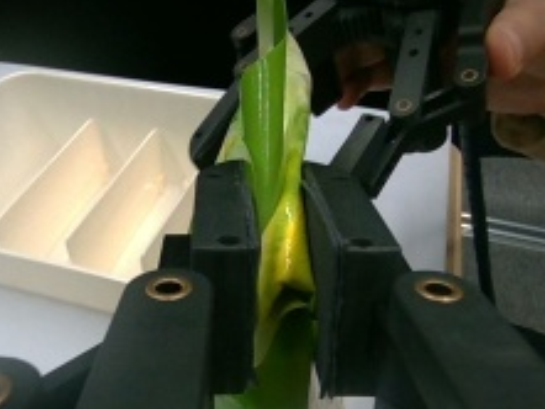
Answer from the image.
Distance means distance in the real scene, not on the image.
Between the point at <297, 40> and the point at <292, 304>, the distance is 148 millimetres.
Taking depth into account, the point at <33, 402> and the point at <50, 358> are 287 millimetres apart.
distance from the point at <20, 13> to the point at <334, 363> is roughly 1369 millimetres
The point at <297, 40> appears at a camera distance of 216 millimetres.
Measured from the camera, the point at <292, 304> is 93 millimetres away.
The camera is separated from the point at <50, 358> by 314 millimetres.
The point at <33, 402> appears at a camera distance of 58 millimetres.
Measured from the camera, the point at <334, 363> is 86 millimetres away.
